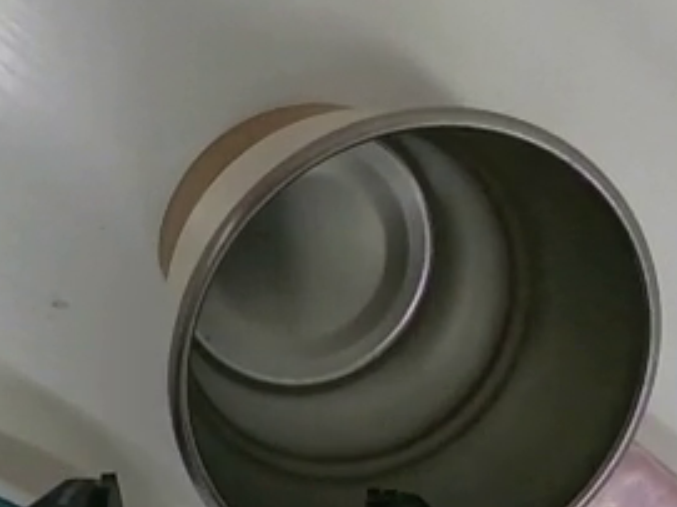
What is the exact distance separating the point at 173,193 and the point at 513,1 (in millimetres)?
84

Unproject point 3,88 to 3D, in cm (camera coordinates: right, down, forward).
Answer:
(-6.8, -3.3, 20.0)

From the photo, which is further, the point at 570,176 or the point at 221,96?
the point at 221,96

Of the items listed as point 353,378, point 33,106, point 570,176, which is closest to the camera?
point 570,176

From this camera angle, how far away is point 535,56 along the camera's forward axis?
22.7 centimetres

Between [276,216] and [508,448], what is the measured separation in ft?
0.233

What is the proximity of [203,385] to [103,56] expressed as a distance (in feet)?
0.234

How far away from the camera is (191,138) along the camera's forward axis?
0.212m

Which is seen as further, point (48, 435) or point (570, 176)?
point (48, 435)

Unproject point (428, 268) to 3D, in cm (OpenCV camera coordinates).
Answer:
(2.0, 0.4, 22.4)

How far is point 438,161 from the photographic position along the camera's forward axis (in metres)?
0.209

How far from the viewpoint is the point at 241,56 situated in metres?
0.211

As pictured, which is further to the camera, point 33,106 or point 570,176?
point 33,106

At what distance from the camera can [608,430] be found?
0.174 meters

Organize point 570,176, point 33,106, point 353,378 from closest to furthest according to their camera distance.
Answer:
point 570,176 < point 33,106 < point 353,378

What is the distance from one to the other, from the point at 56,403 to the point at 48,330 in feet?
0.056

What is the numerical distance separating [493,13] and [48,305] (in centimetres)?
11.5

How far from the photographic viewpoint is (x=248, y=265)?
21.8 cm

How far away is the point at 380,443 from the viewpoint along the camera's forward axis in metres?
0.206

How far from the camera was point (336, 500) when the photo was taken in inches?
7.39

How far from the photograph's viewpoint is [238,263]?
21.7 centimetres

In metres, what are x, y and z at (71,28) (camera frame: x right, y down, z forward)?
(-0.054, -0.045, 0.202)

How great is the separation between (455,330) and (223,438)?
56 millimetres
